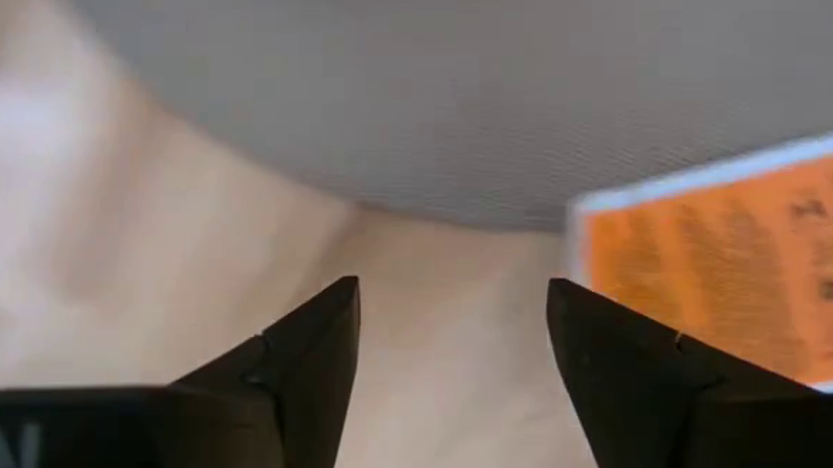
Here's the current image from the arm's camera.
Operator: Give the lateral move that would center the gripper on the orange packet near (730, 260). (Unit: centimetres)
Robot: 7.0 centimetres right.
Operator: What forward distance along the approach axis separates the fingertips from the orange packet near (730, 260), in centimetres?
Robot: Approx. 0.9 centimetres.
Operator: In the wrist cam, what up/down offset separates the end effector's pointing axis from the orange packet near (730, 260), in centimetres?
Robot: 0.7 centimetres up.
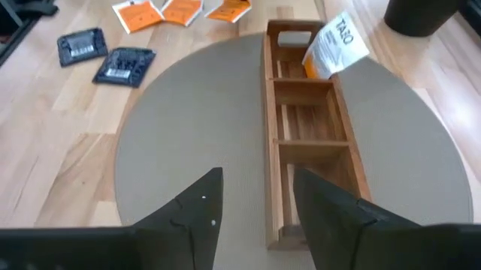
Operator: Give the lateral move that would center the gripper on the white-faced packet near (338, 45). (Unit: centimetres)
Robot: 9.7 centimetres right.
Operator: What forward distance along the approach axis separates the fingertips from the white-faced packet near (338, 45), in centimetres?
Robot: Approx. 18.3 centimetres.
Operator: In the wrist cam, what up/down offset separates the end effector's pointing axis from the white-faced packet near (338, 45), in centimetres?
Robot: 5.6 centimetres up.
